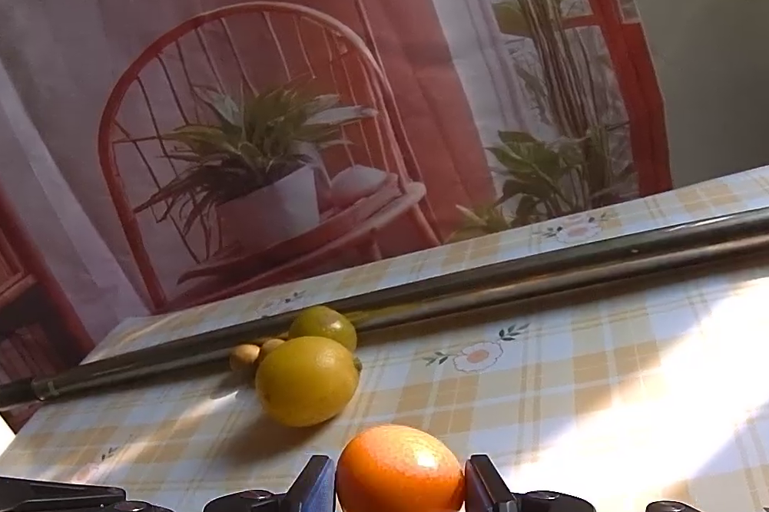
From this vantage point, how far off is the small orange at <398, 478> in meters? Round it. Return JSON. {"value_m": 0.13}
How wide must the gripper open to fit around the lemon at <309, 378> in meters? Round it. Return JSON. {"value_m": 0.06}
